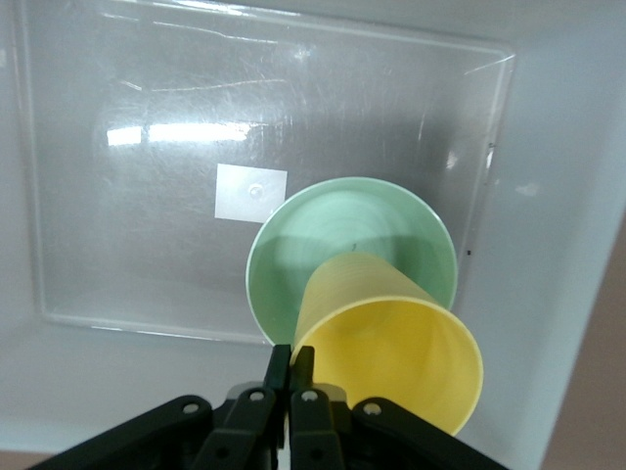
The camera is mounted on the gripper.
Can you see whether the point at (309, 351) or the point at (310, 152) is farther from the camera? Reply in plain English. The more distant is the point at (310, 152).
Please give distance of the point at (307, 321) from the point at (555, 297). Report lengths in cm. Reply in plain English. Best guess: 12.3 centimeters.
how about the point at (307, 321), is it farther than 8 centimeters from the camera Yes
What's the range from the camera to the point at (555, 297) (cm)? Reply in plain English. The depth is 18.3 centimeters.
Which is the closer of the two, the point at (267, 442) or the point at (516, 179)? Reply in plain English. It looks like the point at (267, 442) is nearer.
